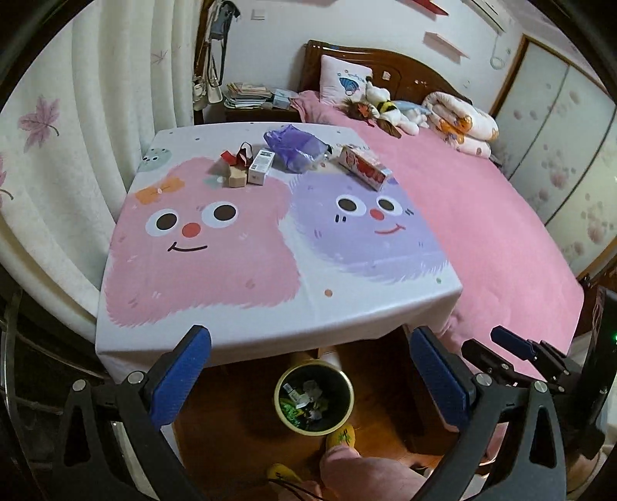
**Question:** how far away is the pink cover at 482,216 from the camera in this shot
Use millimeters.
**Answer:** 884 millimeters

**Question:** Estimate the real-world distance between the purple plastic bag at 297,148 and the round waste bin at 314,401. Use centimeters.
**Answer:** 82.1 centimeters

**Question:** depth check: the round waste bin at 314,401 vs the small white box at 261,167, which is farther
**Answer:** the round waste bin

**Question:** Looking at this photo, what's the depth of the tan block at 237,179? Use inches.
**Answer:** 17.1 inches

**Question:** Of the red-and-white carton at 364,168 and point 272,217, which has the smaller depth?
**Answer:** point 272,217

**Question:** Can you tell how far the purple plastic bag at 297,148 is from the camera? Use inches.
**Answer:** 18.9 inches

